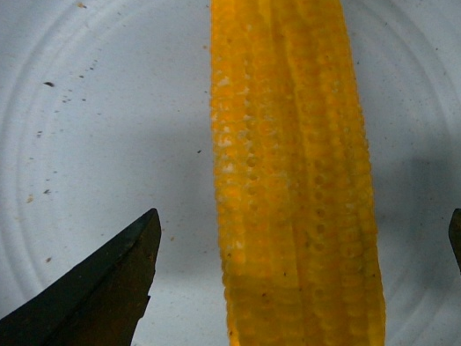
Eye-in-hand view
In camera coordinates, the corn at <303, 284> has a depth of 0.090 metres.
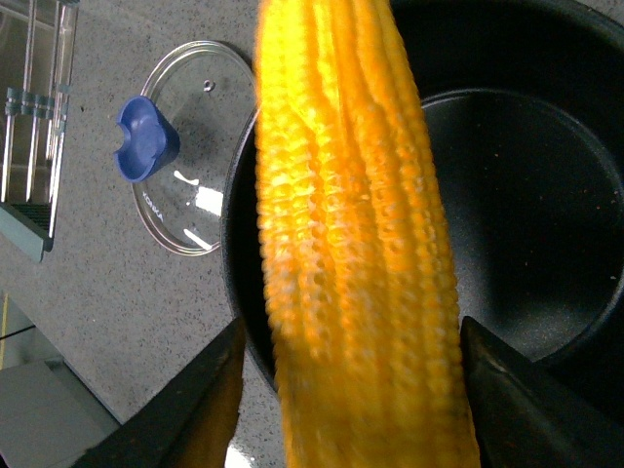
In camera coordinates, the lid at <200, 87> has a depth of 0.308 metres.
